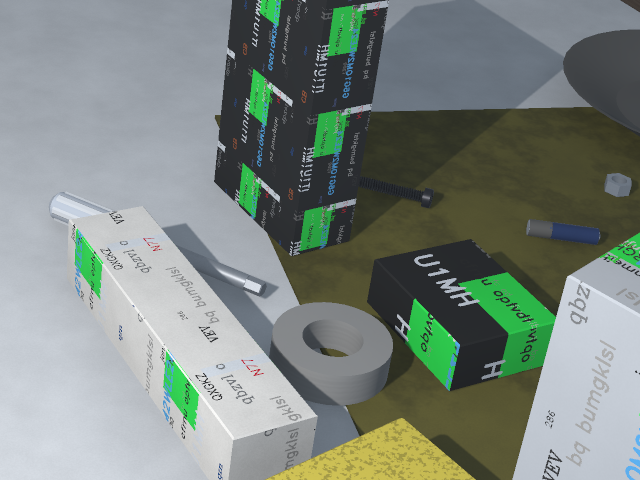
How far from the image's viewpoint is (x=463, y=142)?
0.96m

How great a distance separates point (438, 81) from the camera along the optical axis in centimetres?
104.2

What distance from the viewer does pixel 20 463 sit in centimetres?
64.1

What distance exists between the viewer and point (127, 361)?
0.71m

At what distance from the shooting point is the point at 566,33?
1151mm

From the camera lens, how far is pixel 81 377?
699 mm

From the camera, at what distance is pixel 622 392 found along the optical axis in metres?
0.51

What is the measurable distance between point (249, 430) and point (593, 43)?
0.57 metres

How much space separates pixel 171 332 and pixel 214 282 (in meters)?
0.11

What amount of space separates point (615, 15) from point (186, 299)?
0.64 m

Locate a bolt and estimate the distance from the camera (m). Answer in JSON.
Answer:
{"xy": [398, 191], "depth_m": 0.876}

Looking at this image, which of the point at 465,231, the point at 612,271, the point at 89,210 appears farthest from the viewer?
the point at 465,231

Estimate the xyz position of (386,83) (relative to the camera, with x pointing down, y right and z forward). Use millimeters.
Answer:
(-116, 49, 1028)

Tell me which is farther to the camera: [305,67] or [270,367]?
[305,67]

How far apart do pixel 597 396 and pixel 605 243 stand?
1.199ft

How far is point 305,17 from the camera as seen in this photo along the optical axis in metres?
0.74

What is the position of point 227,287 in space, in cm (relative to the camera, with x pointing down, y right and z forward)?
(2.7, -5.2, 78.1)

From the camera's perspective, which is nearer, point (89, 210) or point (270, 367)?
point (270, 367)
